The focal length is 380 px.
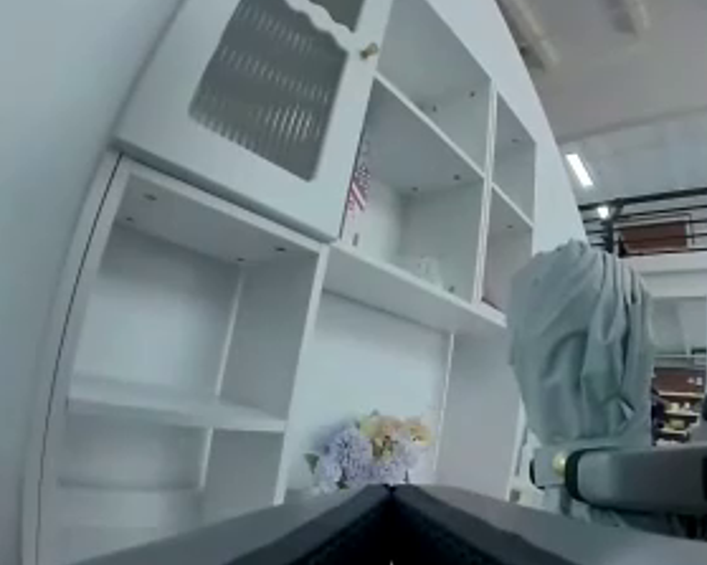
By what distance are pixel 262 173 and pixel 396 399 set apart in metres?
0.711

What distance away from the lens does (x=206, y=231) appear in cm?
51.9

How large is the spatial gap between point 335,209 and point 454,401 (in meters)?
0.774

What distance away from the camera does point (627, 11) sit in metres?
4.025

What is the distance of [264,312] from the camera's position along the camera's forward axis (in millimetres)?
588

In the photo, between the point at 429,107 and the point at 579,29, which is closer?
the point at 429,107

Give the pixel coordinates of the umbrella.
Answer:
(584, 353)

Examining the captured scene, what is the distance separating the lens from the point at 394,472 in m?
0.510

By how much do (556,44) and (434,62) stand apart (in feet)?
19.732

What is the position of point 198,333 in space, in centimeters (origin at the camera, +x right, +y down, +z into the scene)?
(-26.6, 8.5, 63.4)

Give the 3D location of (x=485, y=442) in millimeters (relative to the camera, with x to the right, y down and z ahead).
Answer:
(358, 439, 959)

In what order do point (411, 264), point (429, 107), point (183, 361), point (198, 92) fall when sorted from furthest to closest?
point (429, 107) > point (411, 264) > point (183, 361) > point (198, 92)

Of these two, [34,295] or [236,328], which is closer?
[34,295]

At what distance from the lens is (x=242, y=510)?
0.493 meters

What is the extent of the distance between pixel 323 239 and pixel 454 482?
0.837 m

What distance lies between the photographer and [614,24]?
426.3cm

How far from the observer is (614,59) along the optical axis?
14.811 feet

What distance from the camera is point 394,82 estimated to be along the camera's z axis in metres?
1.000
